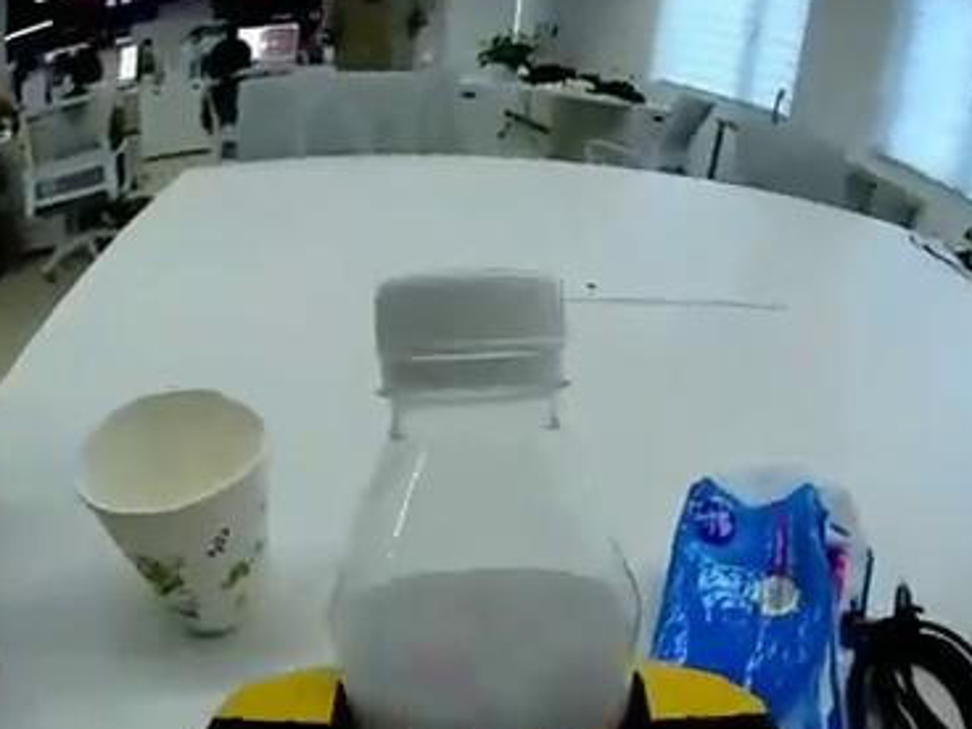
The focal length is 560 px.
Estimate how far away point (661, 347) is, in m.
0.419
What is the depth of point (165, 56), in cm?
259.0
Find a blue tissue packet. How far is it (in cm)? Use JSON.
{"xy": [754, 587], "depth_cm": 20.0}
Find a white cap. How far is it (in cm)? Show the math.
Pixel: (455, 331)
Edge pixels: (468, 273), (472, 390)
Size in pixels = sqrt((472 - 468)**2 + (390 - 273)**2) = 117 px
Physical size ~ 1.5 cm
Depth = focal length * physical size / size in pixels = 560 * 1.5 / 117 = 7.2 cm
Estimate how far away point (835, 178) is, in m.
1.378
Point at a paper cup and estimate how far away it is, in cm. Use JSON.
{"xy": [173, 468], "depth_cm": 19.2}
